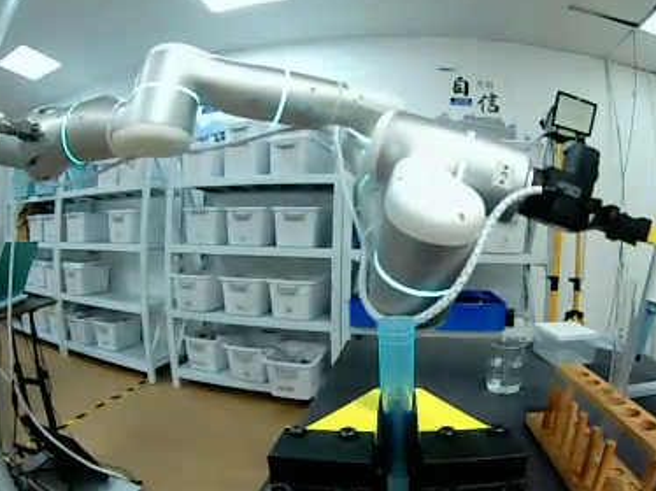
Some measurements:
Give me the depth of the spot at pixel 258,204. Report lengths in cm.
It's about 267.1 cm away.
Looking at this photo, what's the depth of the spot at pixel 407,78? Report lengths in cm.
250.2 cm.
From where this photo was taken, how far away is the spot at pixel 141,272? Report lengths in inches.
91.0 in.
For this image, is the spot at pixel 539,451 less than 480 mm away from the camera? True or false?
True.
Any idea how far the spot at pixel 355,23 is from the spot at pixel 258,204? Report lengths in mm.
Best guess: 1528 mm.
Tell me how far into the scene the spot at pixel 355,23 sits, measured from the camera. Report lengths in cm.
I'd estimate 242.5 cm.
